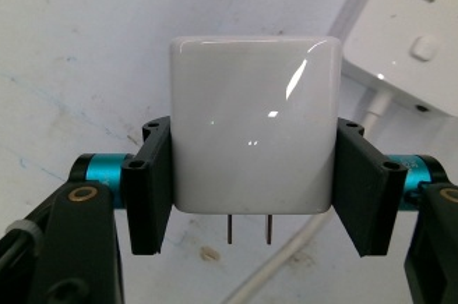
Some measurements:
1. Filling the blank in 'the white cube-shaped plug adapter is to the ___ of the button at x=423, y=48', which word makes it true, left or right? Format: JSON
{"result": "left"}
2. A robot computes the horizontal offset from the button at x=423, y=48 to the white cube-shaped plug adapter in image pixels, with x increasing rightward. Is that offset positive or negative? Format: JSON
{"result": "negative"}
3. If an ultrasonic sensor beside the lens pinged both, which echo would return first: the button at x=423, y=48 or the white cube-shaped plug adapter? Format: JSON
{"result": "the white cube-shaped plug adapter"}
